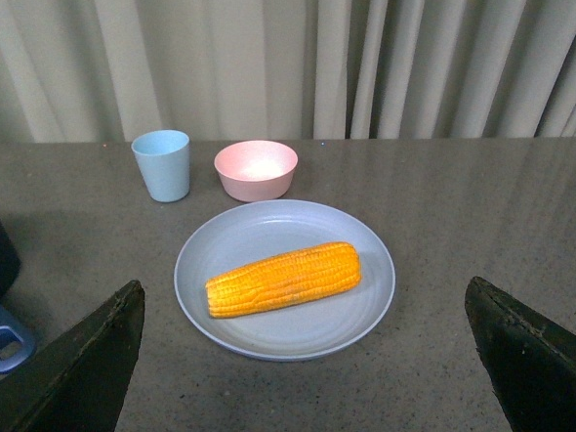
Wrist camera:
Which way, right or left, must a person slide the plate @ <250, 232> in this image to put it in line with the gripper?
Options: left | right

right

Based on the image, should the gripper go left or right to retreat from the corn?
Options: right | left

left

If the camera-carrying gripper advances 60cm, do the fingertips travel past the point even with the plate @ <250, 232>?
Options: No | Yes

Yes

